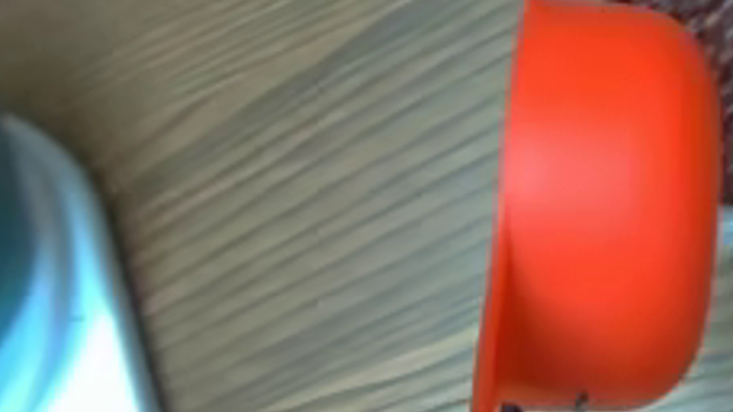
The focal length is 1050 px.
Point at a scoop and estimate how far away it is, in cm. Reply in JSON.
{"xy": [612, 133], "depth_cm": 13.0}
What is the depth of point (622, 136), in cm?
13.0
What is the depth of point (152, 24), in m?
0.413
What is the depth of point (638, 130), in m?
0.130
